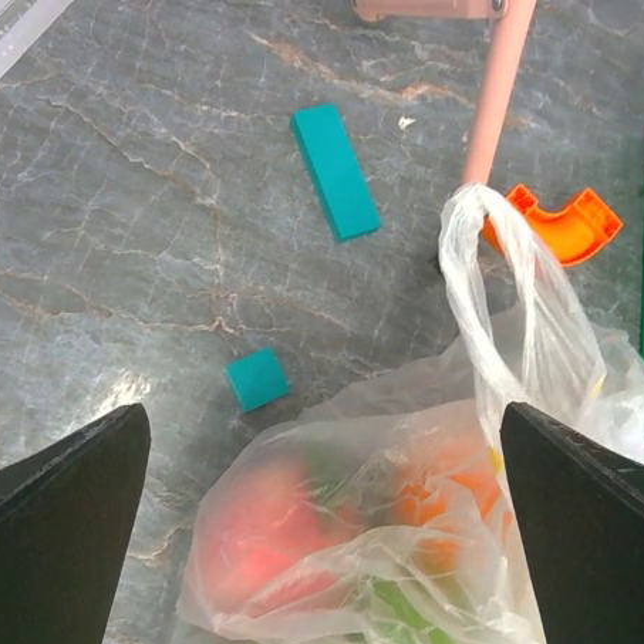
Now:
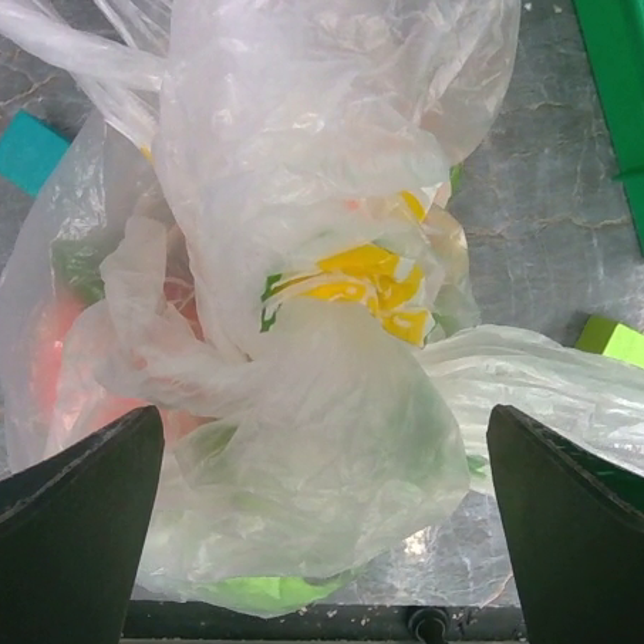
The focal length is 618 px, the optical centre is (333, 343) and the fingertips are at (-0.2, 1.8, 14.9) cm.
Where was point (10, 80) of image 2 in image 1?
[260, 316]
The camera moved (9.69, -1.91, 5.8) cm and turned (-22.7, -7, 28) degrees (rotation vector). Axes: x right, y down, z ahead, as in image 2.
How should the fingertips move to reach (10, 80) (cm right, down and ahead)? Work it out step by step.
Same point in image 1: (260, 316)
Lens distortion: small
With the camera's turn undone = (260, 316) rotated by (22.7, 7, -28) degrees = (264, 88)
Disparity in x = 264 − 10 = 254 px
Pixels from centre = 264 − 333 = -69 px
Depth = (focal length × move right − pixels from centre × move ahead) / disparity = (618 × 9.69 − (-69) × 5.8) / 254 = (5988.42 − (-400.2)) / 254 = 6388.62 / 254 = 25.2 cm
Right of the camera ≈ -13.3 cm
Down from the camera ≈ -10.9 cm
From the fingertips = (right, down, depth) − fingertips = (-13.3, -10.9, 25.2) − (-0.2, 1.8, 14.9) = (-13.1, -12.7, 10.3) cm
Would the fingertips close on that exact spot? no
